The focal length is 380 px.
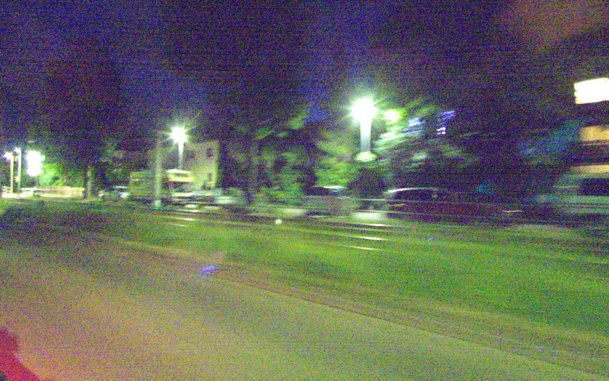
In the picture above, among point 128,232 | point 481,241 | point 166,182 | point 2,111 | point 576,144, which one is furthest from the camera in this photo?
point 166,182

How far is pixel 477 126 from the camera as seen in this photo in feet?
63.3

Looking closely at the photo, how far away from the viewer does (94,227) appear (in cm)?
1038

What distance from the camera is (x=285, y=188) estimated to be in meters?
28.7

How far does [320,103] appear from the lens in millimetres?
28145

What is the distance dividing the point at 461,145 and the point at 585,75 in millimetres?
12827

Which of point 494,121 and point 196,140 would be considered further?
point 196,140

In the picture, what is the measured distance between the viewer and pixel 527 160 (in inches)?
780

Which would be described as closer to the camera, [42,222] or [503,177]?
[42,222]

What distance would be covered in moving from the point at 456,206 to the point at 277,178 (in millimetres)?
16454

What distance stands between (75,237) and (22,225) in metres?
4.56

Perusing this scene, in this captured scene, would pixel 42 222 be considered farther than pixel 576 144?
No

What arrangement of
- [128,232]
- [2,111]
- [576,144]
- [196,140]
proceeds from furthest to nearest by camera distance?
[196,140]
[576,144]
[2,111]
[128,232]

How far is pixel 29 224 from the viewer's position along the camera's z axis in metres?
12.0

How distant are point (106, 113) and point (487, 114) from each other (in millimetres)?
30490

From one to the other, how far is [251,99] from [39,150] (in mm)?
42002

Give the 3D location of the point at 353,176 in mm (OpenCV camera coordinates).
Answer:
(3618, -1039, 28419)

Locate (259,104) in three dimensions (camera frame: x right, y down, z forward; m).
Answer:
(-2.77, -5.11, 23.11)

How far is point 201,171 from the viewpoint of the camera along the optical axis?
46.0m

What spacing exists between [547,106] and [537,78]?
2.47 metres

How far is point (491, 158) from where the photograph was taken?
1878 cm

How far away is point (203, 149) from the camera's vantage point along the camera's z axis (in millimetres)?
45734

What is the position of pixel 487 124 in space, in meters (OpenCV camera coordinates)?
(9.17, -3.22, 19.53)
